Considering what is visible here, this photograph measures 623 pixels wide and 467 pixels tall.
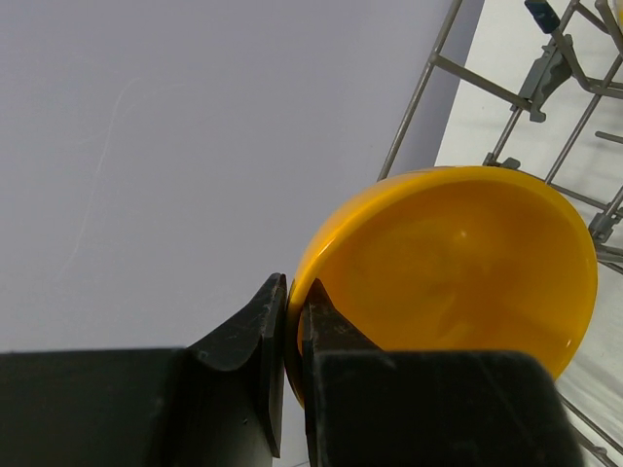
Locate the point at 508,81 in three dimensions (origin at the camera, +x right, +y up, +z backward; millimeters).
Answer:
(170, 138, -329)

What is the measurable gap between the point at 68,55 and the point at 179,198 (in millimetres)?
123

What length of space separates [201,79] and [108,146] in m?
0.09

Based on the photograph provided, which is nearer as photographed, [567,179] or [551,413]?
[551,413]

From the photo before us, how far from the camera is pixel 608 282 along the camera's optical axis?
25.1 cm

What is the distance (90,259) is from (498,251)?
0.30 m

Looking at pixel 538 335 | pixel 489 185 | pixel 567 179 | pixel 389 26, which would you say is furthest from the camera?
pixel 389 26

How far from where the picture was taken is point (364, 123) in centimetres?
37.3

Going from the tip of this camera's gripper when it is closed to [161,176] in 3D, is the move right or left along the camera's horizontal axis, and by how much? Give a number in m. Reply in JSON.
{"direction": "left", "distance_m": 0.118}

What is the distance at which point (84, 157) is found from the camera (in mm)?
279

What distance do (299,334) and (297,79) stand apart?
27.3 cm

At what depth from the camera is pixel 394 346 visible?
167mm

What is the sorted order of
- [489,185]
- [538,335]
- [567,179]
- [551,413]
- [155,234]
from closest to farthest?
[551,413] → [489,185] → [538,335] → [567,179] → [155,234]

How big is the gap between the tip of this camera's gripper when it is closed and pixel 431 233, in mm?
59

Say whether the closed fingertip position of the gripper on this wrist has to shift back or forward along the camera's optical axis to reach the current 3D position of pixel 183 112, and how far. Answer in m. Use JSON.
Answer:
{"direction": "forward", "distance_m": 0.149}

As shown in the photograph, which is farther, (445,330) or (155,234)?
(155,234)

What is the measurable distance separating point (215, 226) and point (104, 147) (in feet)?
0.35

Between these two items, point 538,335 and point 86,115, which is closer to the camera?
point 538,335

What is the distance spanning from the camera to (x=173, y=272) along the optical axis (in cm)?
34.0

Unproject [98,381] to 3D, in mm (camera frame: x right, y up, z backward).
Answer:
(-18, -12, -32)

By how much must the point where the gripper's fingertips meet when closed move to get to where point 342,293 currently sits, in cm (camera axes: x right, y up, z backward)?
(1.8, -0.7, -1.1)

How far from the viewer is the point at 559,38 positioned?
208 mm

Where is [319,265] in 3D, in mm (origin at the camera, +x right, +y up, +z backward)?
(2, -7, -108)

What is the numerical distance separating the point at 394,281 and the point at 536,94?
0.16 m

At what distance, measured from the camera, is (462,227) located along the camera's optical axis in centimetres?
15.5

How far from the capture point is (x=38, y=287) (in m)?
0.29

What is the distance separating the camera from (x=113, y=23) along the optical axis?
26.1 cm
